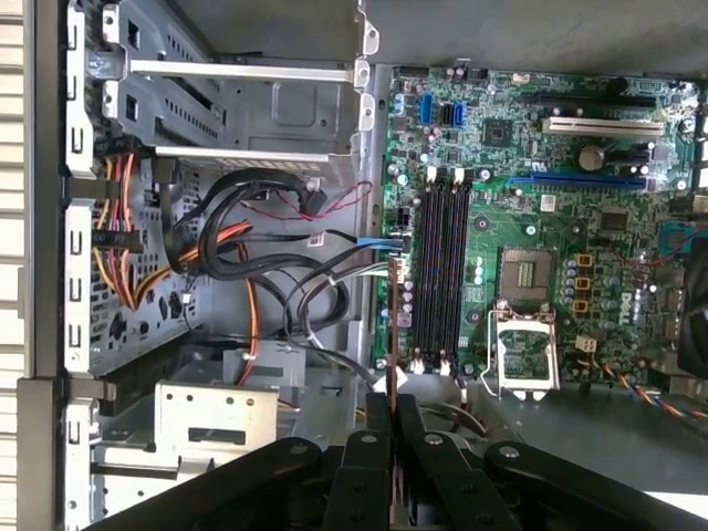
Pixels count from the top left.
- Does the spot at pixel column 168, row 29 or the spot at pixel column 530, row 118 sit farther from the camera?
- Of the spot at pixel column 168, row 29 and the spot at pixel column 530, row 118, the one sitting further away is the spot at pixel column 530, row 118.
- What's the range from the camera to the spot at pixel column 148, row 393 in centimetres?
- In camera coordinates, the spot at pixel column 148, row 393 has a depth of 24.9 cm.
- Give the depth of the spot at pixel column 298, row 392 relative to the camera. Measure in centimetres.
- The estimated depth of the spot at pixel column 298, row 392 from the camera is 31.1 cm.
